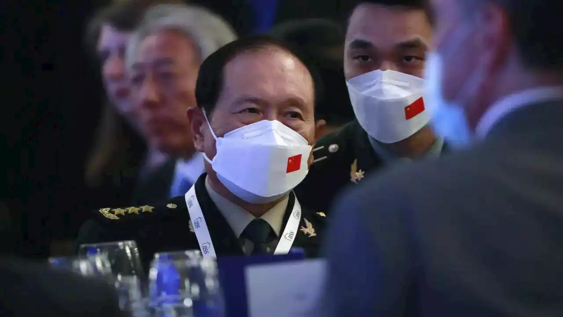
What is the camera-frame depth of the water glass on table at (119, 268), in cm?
438.0
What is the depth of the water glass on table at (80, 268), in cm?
433.0
